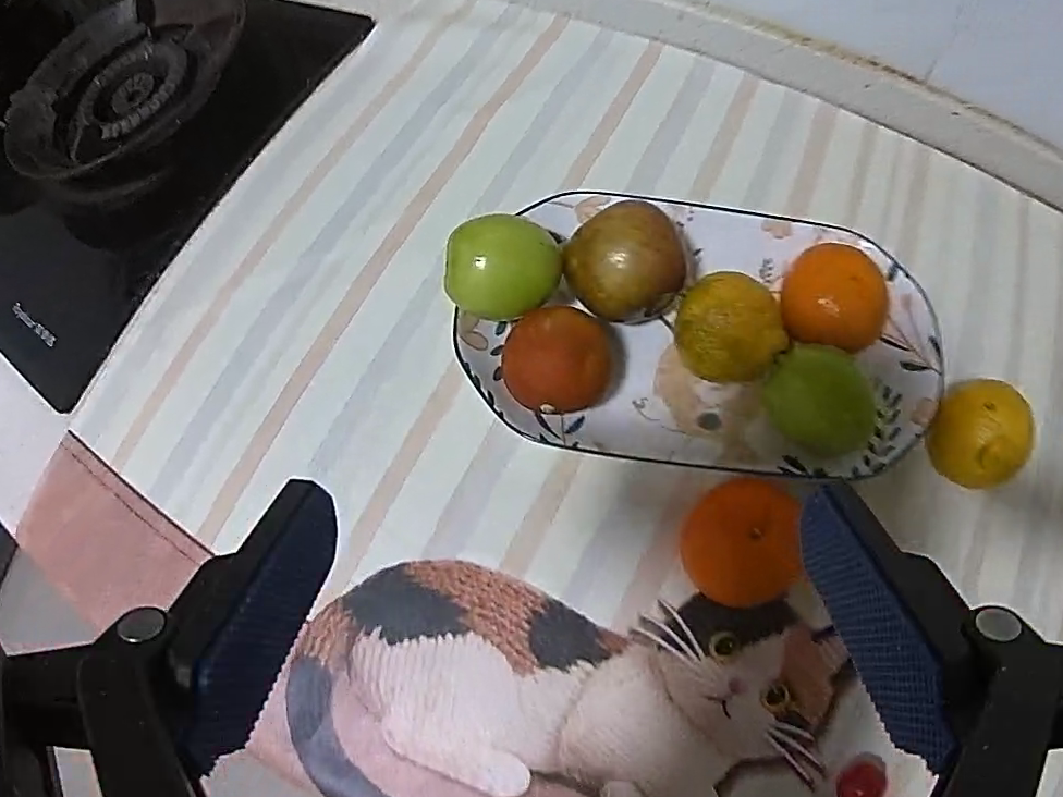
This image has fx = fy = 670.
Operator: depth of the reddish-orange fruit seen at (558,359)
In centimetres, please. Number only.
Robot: 31.4
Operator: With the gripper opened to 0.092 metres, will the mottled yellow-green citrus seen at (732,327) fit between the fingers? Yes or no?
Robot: yes
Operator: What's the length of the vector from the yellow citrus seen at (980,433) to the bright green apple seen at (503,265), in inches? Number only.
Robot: 10.4
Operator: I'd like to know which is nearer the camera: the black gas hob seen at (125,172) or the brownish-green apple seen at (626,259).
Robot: brownish-green apple
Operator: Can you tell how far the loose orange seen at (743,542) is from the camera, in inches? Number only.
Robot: 11.1
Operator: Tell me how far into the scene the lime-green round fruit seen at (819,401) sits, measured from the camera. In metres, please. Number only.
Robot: 0.307
